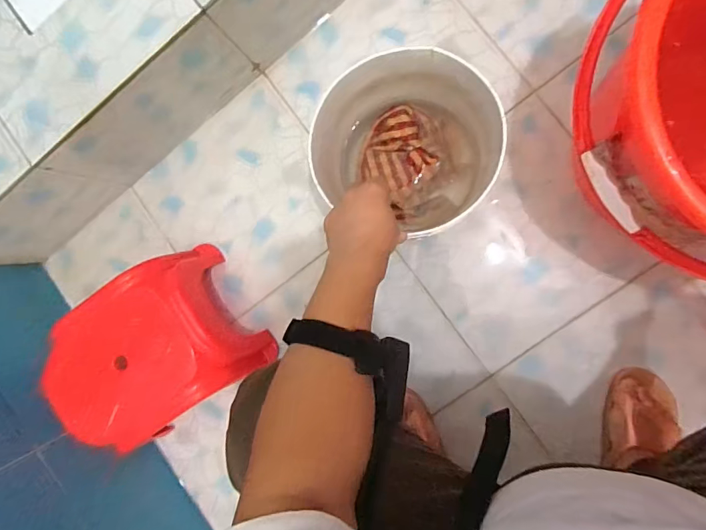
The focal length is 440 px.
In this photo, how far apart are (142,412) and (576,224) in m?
0.67

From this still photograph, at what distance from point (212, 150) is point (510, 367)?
582 millimetres

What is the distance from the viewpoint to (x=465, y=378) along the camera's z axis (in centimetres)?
67.1

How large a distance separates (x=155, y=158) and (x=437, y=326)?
530mm

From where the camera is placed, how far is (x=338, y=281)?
1.222 ft

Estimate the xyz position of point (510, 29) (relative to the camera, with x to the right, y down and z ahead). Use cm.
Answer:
(23.3, -34.9, 64.9)

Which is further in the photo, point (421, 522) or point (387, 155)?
point (387, 155)

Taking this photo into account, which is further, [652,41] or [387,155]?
[387,155]

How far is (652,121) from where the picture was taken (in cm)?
35.0

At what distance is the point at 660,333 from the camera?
0.63 m

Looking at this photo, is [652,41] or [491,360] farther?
[491,360]

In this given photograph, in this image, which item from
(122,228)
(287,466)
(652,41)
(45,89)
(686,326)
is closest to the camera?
(287,466)

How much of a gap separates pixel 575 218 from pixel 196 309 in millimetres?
558

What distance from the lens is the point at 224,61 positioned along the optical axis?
0.64 metres

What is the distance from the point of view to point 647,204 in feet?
1.51

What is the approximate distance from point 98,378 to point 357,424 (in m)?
0.45

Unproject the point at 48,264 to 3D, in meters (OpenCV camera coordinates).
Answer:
(-0.531, -0.001, 0.767)

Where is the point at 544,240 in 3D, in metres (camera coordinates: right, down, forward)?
(0.277, -0.036, 0.644)

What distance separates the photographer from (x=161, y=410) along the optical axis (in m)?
0.59

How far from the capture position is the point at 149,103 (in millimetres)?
622

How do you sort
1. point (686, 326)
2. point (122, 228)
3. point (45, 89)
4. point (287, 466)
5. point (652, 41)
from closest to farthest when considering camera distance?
point (287, 466) → point (652, 41) → point (45, 89) → point (686, 326) → point (122, 228)

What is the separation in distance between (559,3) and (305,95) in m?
0.40

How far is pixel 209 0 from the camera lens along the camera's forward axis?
51.7cm
